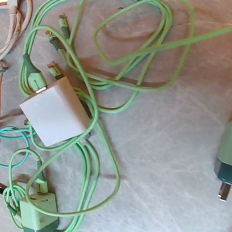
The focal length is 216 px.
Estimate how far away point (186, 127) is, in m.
0.178
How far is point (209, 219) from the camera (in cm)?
16.7
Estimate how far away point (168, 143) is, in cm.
18.6
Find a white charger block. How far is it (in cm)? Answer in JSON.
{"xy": [55, 114], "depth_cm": 18.8}
